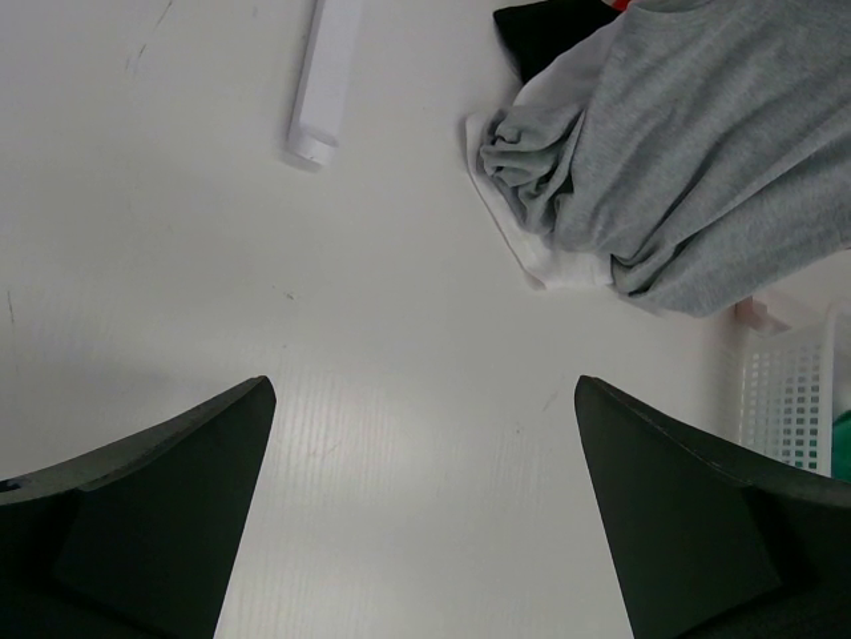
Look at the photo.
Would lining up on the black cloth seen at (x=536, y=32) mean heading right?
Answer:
Yes
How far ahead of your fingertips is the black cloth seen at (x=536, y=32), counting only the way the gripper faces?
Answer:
41.2 cm or so.
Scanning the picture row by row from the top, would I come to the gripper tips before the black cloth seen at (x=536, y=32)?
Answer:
No.
